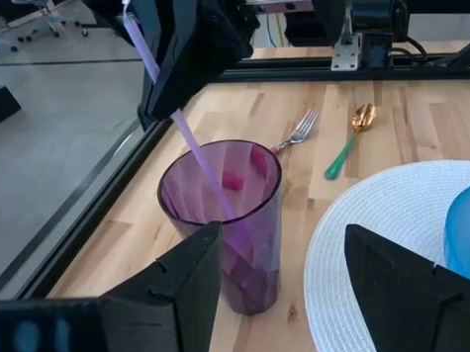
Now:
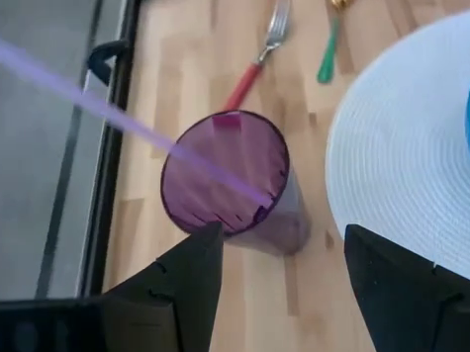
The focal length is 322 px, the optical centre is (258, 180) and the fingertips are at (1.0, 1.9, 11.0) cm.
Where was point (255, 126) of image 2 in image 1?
[267, 159]
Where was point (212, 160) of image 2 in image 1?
[217, 170]
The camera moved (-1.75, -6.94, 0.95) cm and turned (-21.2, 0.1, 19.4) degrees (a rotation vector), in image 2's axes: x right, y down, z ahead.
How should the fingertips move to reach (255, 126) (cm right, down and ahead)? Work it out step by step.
In image 1: (267, 159)
Lens distortion: small
Without the rotation = (267, 159) rotated by (21.2, -0.1, -19.4) degrees = (238, 31)
Shift in y = 31 - 126 = -95 px
Pixels from centre = 31 - 180 = -149 px
Depth = (focal length · move down - pixels from centre · move ahead) / shift = (322 · (-6.94) - (-149) · 0.95) / (-95) = (-2234.68 - (-141.55)) / (-95) = -2093.13 / (-95) = 22.0 cm
Right of the camera = (x - centre x) · depth / focal length = (255 - 258) · 22.0 / 322 = -0.2 cm
Down from the camera = (y - centre y) · depth / focal length = (126 - 180) · 22.0 / 322 = -3.7 cm
From the fingertips = (right, down, depth) - fingertips = (-0.2, -3.7, 22.0) - (1.0, 1.9, 11.0) = (-1.2, -5.6, 11.0) cm
If I closed now, would that point be between the fingertips? no
